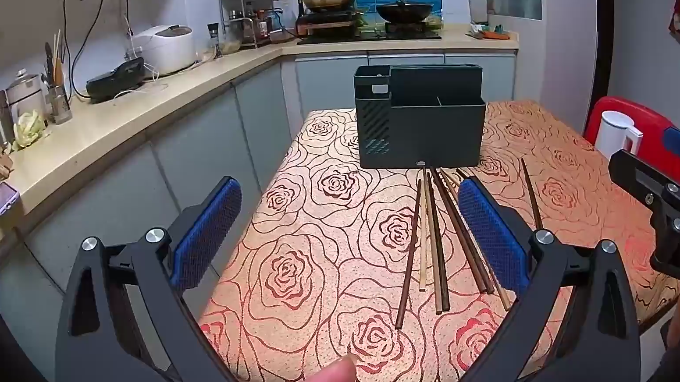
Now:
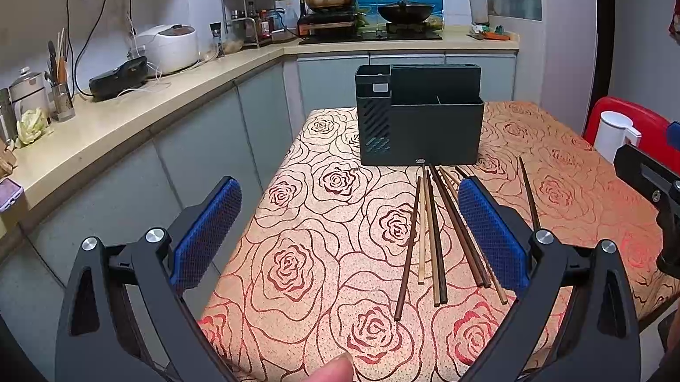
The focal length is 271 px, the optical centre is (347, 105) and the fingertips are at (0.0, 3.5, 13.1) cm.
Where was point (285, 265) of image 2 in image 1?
[283, 272]
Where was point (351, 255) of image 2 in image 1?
[351, 261]
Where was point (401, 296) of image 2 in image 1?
[402, 303]
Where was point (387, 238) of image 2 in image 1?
[387, 243]
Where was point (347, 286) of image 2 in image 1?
[346, 294]
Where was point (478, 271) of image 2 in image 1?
[480, 276]
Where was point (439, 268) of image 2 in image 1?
[440, 275]
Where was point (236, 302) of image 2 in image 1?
[233, 310]
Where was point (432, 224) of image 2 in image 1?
[434, 229]
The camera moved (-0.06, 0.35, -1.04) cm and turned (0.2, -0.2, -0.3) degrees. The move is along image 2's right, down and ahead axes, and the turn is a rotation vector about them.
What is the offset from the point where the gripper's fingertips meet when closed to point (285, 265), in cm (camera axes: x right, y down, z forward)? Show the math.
In image 1: (283, 272)
Lens distortion: too large to triangulate
Depth by eye ≈ 26.9 cm
Right of the camera ≈ -7.2 cm
Down from the camera ≈ 18.6 cm
Offset = (right, down, depth) - fingertips = (-7.2, 18.6, 26.9) - (0.0, 3.5, 13.1) = (-7.2, 15.1, 13.8) cm
Would closing now pinch that exact spot? no
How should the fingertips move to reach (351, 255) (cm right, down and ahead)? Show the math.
In image 1: (351, 261)
Lens distortion: too large to triangulate
Depth by eye ≈ 28.2 cm
Right of the camera ≈ 0.5 cm
Down from the camera ≈ 17.6 cm
Offset = (right, down, depth) - fingertips = (0.5, 17.6, 28.2) - (0.0, 3.5, 13.1) = (0.5, 14.1, 15.1) cm
Would closing now pinch that exact spot? no
